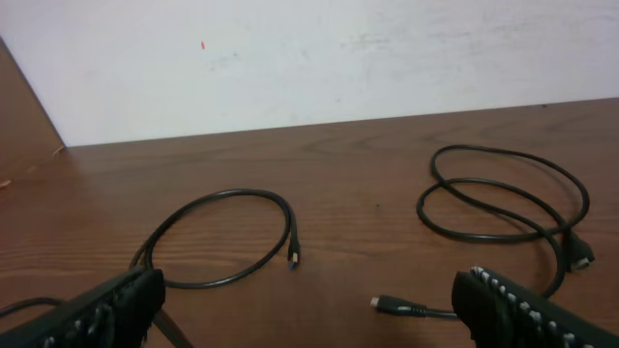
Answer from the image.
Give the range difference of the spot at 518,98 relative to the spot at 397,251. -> 26.8 cm behind.
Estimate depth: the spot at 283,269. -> That's 32.3 cm.
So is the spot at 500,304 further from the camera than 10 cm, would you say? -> nope
